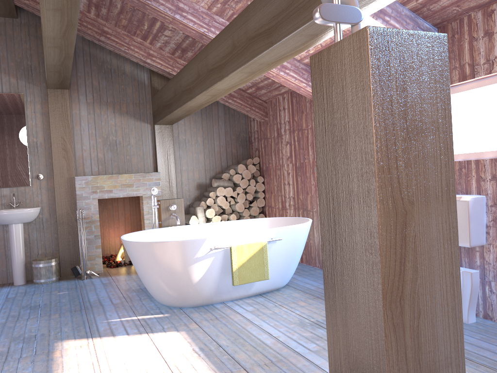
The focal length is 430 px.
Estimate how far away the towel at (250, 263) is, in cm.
386.0
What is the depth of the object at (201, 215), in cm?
606.7
